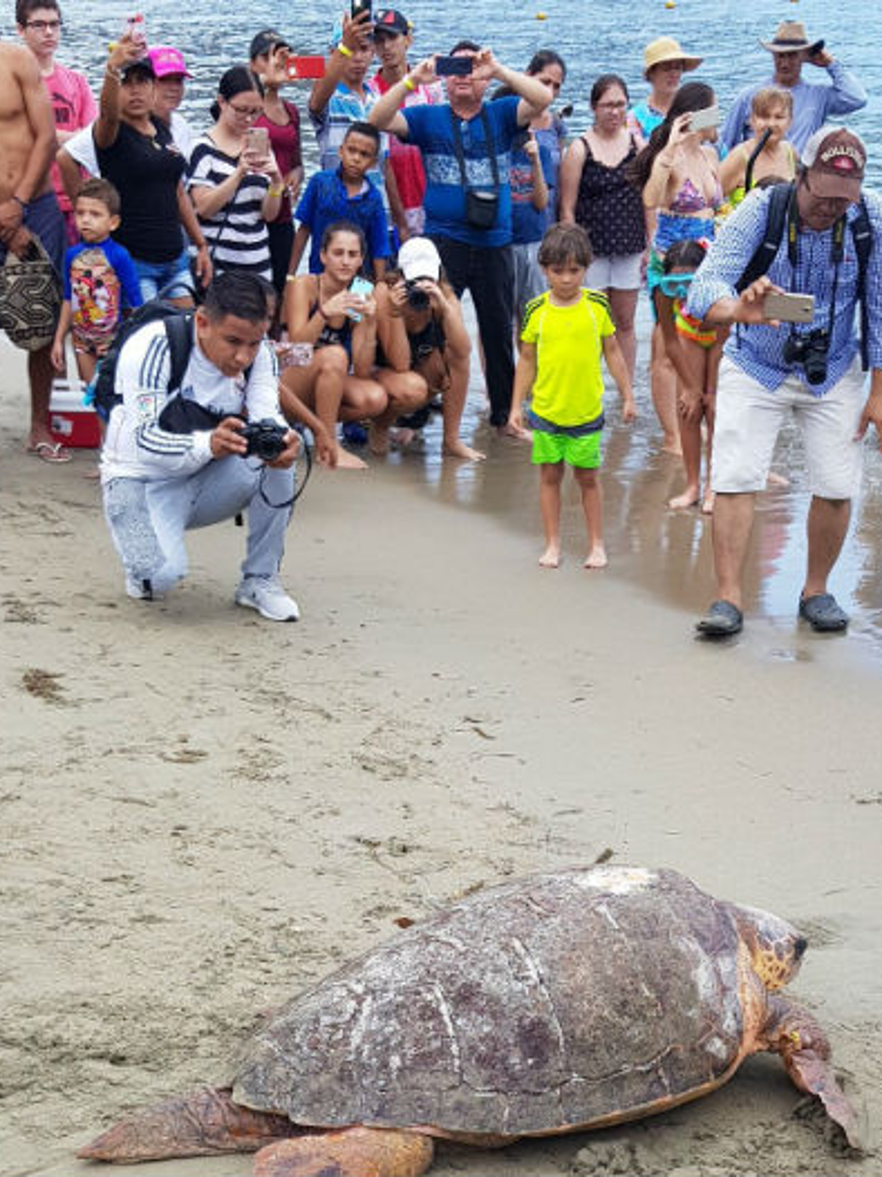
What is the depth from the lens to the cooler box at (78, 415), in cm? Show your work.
Edge pixels: (75, 379), (75, 450)
Actual span across the line of sight ≈ 32.4 cm
Span in the image = 450 − 379 = 71 px
Focal length ≈ 1860 px
Distance = focal length × actual span ÷ span in the image = 1860 × 32.4 ÷ 71 = 848.8 cm
